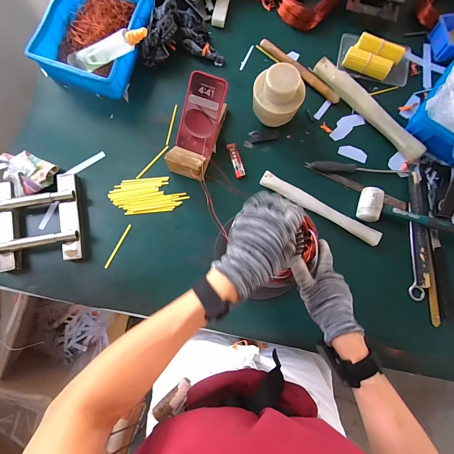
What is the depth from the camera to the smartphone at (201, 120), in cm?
60.1
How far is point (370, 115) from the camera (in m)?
0.645
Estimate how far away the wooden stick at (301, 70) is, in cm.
68.8
